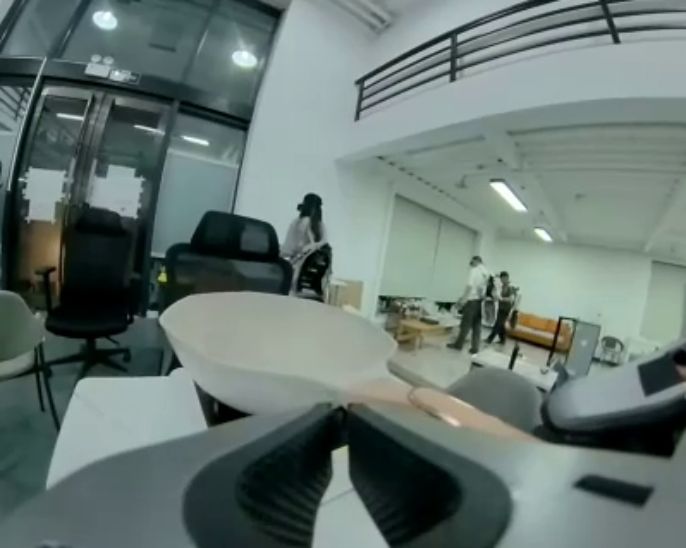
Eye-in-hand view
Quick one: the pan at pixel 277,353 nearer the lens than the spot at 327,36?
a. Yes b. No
a
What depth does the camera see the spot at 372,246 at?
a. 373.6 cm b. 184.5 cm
a
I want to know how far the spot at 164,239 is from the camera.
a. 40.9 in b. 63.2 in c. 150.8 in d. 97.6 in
d
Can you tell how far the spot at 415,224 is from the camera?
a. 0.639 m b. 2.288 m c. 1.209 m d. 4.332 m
d
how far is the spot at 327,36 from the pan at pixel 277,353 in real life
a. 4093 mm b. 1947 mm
a
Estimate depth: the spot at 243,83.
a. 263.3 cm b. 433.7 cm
a
